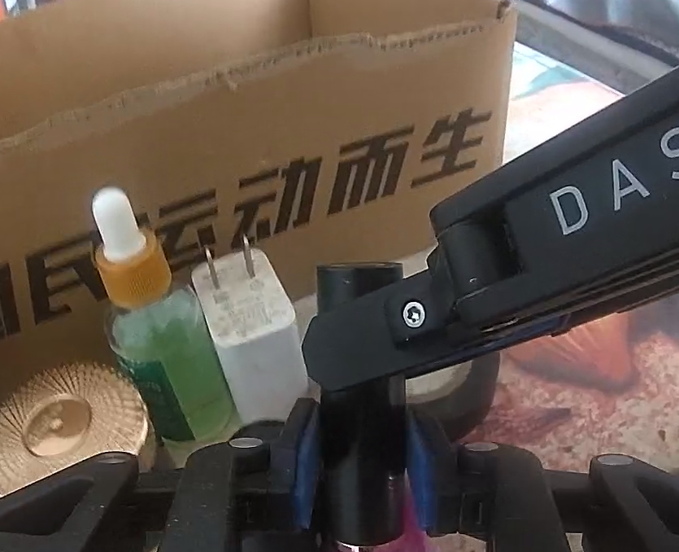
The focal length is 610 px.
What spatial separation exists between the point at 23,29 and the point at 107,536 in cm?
34.4

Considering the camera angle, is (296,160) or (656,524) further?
(296,160)

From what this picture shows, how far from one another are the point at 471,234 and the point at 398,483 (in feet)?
0.227

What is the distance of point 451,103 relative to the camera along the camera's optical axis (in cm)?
23.2

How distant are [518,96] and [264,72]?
26.9 cm

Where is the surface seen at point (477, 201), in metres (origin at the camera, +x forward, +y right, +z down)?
(0.082, 0.019, -0.010)

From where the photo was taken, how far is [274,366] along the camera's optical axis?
0.196 m

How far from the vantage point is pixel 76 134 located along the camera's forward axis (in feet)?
0.562

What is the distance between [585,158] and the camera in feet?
0.228

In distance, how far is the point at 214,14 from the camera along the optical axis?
14.48 inches

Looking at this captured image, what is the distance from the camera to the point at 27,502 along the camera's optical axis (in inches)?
3.17

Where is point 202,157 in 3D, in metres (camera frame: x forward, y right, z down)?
(0.198, -0.046, -0.039)

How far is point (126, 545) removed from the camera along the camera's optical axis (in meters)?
0.085

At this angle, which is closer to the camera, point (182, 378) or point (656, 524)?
point (656, 524)

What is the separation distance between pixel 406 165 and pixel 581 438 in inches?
4.92

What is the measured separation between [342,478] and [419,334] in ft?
0.139

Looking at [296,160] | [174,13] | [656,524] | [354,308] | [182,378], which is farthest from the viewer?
[174,13]

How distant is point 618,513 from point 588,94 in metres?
0.392

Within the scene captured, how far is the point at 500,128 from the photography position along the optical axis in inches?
9.94

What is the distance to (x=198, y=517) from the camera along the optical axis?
7.9 cm

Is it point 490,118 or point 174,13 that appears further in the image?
point 174,13

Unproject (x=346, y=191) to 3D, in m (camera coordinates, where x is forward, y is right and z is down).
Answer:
(0.237, 0.002, -0.033)

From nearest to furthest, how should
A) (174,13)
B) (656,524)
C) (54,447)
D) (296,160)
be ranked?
(656,524) < (54,447) < (296,160) < (174,13)
